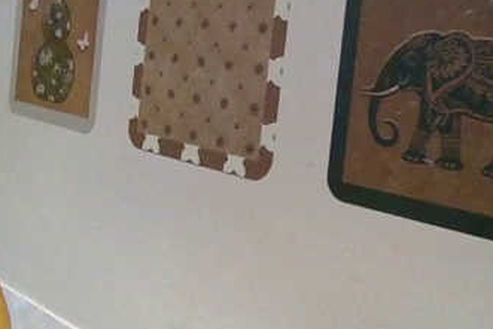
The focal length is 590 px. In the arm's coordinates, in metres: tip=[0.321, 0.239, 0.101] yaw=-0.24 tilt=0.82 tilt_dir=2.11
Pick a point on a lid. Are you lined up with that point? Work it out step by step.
Lid: pixel (264, 227)
Going straight down, the gripper lands at: (313, 299)
Error right in the picture ≈ -0.010 m
Error up in the picture ≈ 0.011 m
Picture right, in the arm's axes = (cos(yaw), sin(yaw)) = (cos(-0.24), sin(-0.24)) = (0.971, -0.238)
Picture up, in the arm's axes = (-sin(yaw), cos(yaw)) = (0.238, 0.971)
Move = error right × picture right + error up × picture up = -0.010 × (0.971, -0.238) + 0.011 × (0.238, 0.971) = (-0.007, 0.013) m
New position = tip + move = (0.321, 0.239) + (-0.007, 0.013) = (0.314, 0.252) m
Distance to move = √((-0.007)² + 0.013²) = 0.015 m
Lined up (within 0.02 m)? 0.015 < 0.02, so yes
